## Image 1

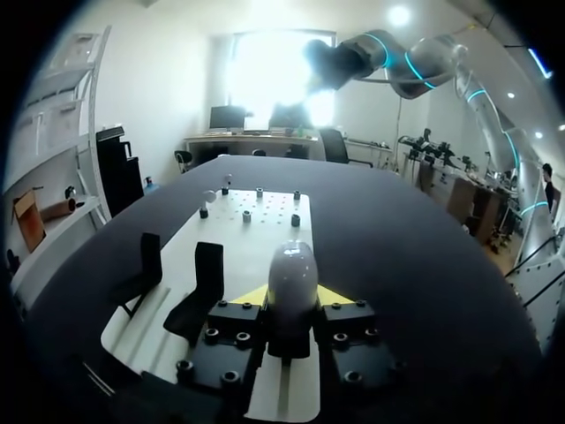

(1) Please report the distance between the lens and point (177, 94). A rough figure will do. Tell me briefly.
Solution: Roughly 160cm.
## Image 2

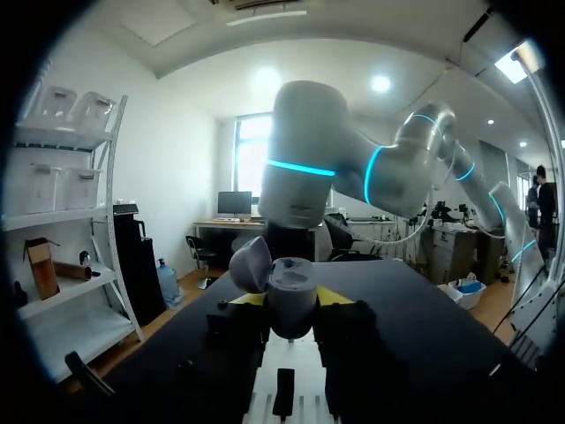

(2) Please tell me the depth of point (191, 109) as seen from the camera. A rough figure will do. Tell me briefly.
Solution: Roughly 200cm.
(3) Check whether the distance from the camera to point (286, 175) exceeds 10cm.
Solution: yes
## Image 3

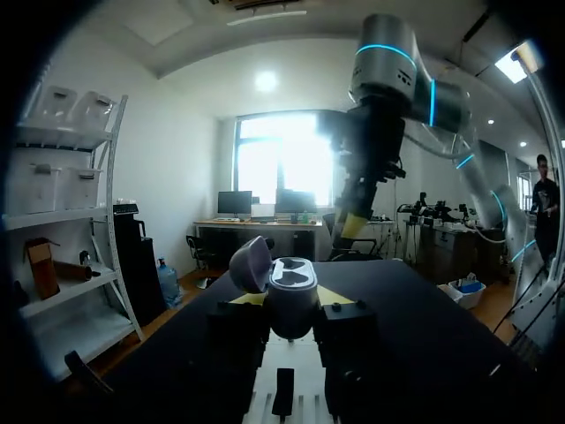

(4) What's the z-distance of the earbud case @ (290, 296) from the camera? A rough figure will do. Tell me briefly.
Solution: Around 8cm.
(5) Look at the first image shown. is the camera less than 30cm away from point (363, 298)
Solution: yes
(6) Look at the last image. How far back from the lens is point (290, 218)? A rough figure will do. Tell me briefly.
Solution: Estimated at 248cm.
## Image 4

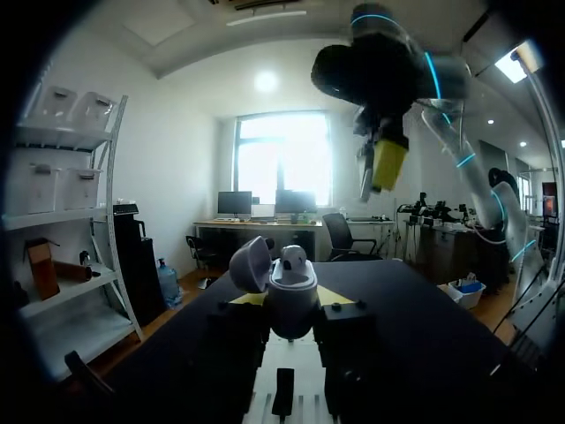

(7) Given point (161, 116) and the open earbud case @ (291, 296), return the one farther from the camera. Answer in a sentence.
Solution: My answer is point (161, 116).
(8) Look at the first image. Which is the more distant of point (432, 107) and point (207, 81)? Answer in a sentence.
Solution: Point (207, 81) is the farther one.
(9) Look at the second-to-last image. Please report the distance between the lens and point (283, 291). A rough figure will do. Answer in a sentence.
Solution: The camera is 8cm from point (283, 291).
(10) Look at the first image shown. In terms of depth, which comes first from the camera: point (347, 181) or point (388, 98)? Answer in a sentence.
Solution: It looks like point (347, 181) is nearer.
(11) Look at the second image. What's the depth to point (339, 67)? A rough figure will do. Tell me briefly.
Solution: Somewhere near 156cm.
